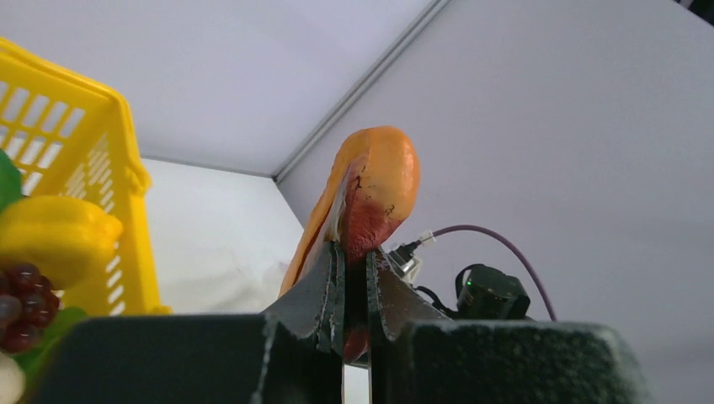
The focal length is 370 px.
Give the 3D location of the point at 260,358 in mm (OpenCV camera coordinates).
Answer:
(-9, 13, 31)

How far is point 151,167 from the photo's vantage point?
741 millimetres

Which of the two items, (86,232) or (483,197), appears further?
(483,197)

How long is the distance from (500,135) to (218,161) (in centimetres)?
68.9

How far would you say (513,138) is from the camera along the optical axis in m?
0.833

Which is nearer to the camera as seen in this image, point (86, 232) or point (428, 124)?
point (86, 232)

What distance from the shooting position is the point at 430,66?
3.059 feet

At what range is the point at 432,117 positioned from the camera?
3.042ft

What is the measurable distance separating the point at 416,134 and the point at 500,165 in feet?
0.742

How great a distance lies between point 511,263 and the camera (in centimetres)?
82.4

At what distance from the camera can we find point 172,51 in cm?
63.0

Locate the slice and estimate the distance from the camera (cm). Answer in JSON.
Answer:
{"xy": [370, 185], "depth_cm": 12.0}

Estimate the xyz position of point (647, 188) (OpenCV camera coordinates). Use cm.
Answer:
(56.0, -3.4, 71.0)

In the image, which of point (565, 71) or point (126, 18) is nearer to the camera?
point (126, 18)

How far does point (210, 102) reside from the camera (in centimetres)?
76.2

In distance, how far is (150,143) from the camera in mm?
751

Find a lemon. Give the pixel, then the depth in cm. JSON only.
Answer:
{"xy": [55, 240], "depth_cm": 27.9}

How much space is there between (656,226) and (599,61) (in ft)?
1.159

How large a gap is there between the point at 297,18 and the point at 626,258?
816 mm
